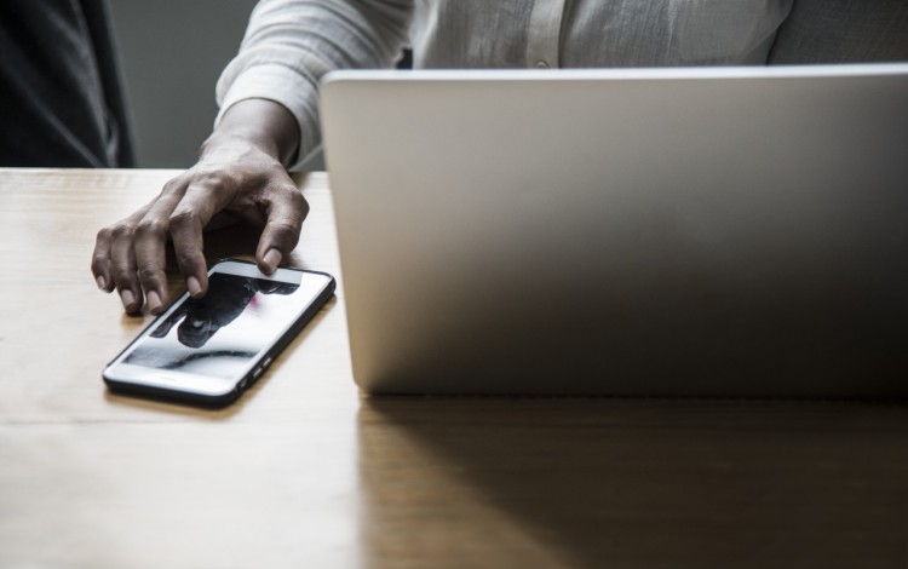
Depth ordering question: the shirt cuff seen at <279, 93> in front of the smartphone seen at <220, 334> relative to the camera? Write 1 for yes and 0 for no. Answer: 0
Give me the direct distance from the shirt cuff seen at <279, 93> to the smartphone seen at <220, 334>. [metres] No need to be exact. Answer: About 0.30 metres
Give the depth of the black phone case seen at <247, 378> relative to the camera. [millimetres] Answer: About 813 millimetres
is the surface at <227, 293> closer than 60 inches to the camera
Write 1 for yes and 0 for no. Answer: 1
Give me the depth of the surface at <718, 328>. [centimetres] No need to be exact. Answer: About 76 centimetres
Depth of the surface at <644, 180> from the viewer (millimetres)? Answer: About 716 millimetres
